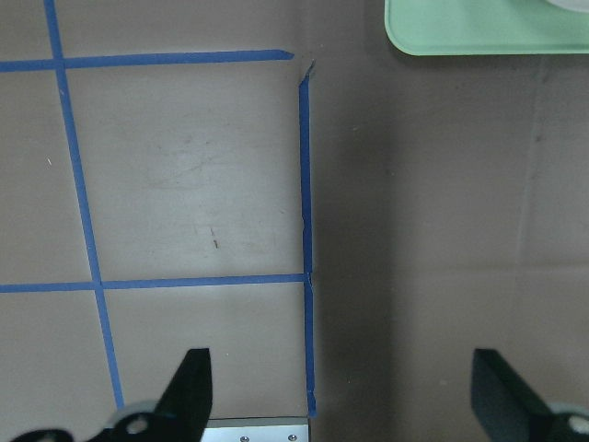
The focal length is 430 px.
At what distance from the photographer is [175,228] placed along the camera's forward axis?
0.472 m

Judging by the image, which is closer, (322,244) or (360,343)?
(322,244)

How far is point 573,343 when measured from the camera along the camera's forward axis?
52.9cm

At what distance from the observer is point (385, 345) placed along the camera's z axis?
1.718 ft

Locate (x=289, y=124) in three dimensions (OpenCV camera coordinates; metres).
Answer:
(-0.013, -0.098, 0.441)

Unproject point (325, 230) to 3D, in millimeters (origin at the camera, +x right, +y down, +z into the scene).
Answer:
(26, 11, 477)

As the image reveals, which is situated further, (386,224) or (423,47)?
(386,224)

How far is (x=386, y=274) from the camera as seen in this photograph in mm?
496

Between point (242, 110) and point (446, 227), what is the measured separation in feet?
0.838

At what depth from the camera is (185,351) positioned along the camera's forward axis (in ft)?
1.707

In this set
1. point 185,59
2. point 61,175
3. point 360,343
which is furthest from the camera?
point 360,343

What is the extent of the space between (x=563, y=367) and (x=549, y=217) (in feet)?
0.673

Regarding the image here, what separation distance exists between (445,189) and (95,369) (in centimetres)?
46.7

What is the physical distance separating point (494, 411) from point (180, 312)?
0.437 m

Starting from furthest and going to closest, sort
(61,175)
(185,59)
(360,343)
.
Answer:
(360,343), (61,175), (185,59)

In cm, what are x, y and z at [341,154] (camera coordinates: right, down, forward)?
(4.2, -7.0, 45.2)

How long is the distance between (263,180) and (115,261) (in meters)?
0.193

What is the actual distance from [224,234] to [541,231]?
1.168 feet

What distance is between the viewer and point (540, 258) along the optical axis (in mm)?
494

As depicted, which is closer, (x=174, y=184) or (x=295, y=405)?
(x=174, y=184)

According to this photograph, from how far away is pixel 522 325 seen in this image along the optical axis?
20.49 inches

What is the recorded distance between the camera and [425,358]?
53.1cm

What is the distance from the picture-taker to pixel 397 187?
464 millimetres
